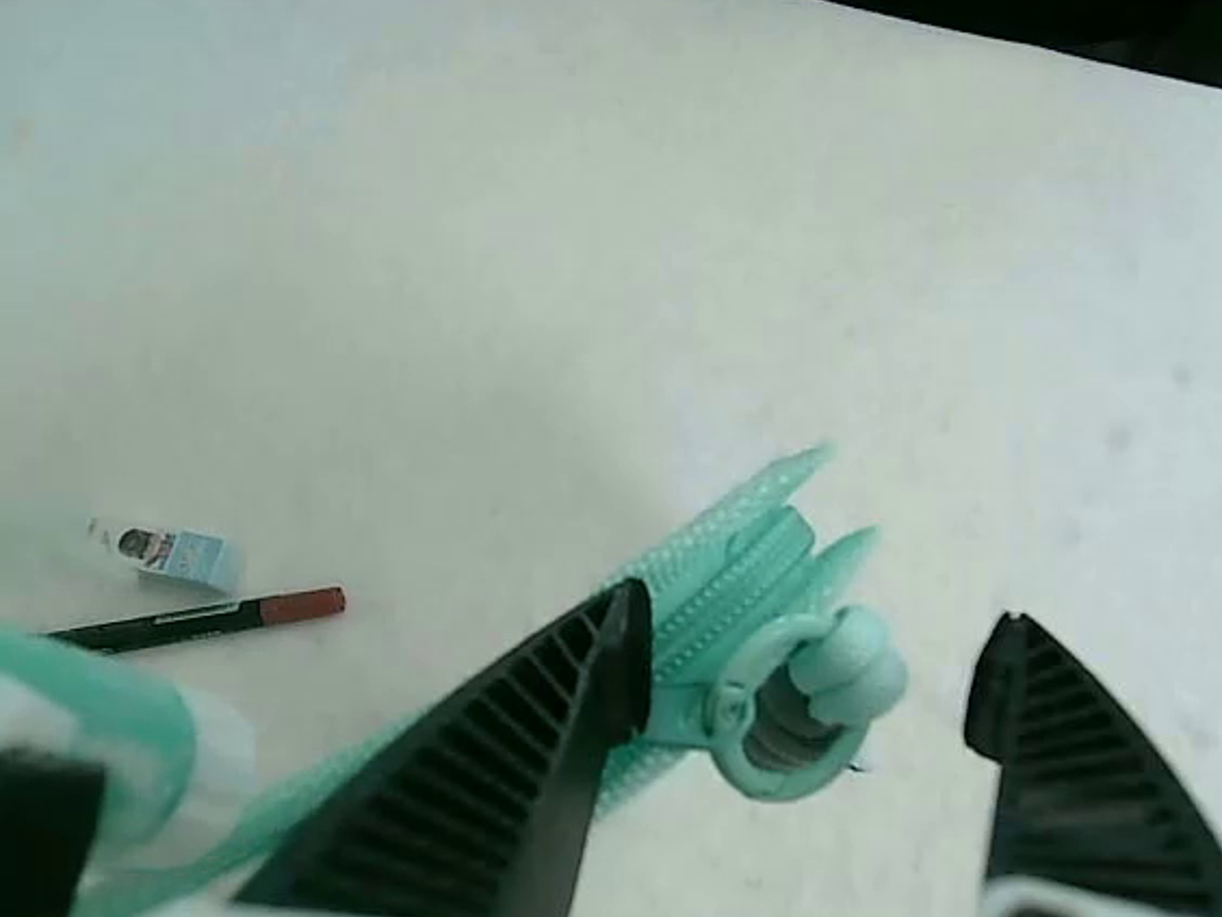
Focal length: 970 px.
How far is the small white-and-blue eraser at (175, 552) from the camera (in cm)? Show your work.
True size ≈ 5.1 cm
Edges: (89, 527), (239, 571)
Size in the image = √((239 - 89)² + (571 - 527)²) = 156 px
Depth = focal length × true size / size in the image = 970 × 5.1 / 156 = 31.7 cm
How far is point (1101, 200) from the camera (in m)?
0.316
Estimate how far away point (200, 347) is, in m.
0.318
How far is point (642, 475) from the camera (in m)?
0.311
